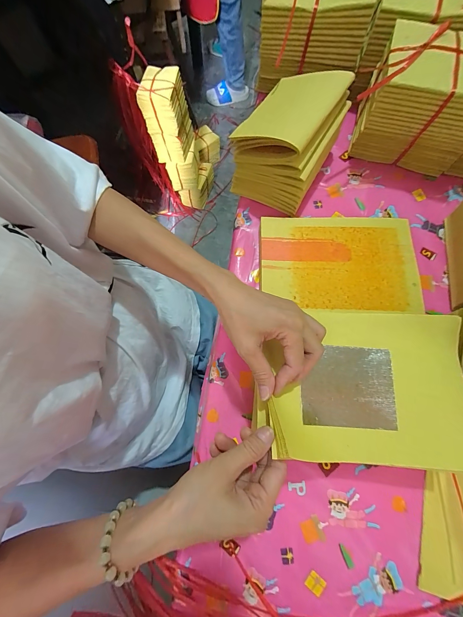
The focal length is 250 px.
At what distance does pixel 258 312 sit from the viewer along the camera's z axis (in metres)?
0.251

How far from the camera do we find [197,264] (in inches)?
10.85

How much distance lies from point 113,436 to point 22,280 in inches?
11.50

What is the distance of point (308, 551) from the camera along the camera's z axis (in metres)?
0.311

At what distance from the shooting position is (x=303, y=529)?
31.6 centimetres

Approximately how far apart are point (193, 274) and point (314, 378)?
181 mm

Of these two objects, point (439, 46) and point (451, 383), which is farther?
point (439, 46)

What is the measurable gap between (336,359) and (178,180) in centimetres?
110.8

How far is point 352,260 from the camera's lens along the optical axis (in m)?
0.383

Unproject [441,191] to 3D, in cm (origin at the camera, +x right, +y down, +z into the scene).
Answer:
(35.3, -19.7, 42.9)

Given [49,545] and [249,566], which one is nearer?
[49,545]

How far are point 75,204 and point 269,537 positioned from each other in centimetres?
44.9

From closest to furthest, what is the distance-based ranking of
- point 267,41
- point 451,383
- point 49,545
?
point 49,545 < point 451,383 < point 267,41

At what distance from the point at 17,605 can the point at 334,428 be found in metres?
0.320

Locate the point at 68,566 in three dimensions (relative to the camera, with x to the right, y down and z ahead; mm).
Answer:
(-135, 214, 211)

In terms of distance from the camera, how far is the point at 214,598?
293 mm

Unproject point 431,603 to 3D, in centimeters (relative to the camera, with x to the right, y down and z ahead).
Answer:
(22.8, 33.6, 29.1)

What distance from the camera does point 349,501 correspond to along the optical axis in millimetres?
322

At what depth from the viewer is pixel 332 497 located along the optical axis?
0.323 m

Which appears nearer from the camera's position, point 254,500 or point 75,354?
point 254,500

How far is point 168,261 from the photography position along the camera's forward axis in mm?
287

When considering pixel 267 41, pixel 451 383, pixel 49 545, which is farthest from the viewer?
pixel 267 41

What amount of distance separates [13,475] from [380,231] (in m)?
0.530
